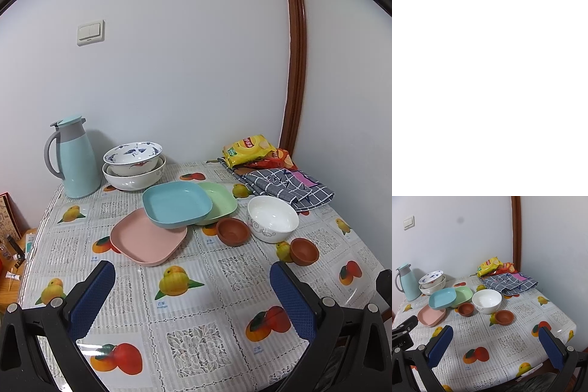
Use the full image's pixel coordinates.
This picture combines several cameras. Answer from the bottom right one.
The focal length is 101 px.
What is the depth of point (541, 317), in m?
0.379
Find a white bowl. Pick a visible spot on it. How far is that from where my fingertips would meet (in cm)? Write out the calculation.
Where the fingertips would meet: pixel (496, 325), depth ≈ 12.9 cm
White bowl: pixel (487, 303), depth ≈ 46.0 cm
Ahead = object depth − fingertip depth = 46.0 − 12.9 = 33.1 cm
Right of the fingertips ≈ -4.1 cm
Down from the fingertips ≈ -1.1 cm
Distance = √(ahead² + right² + down²) = √(33.1² + (-4.1)² + (-1.1)²) = 33.4 cm
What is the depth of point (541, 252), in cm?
56.5
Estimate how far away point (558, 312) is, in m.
0.395
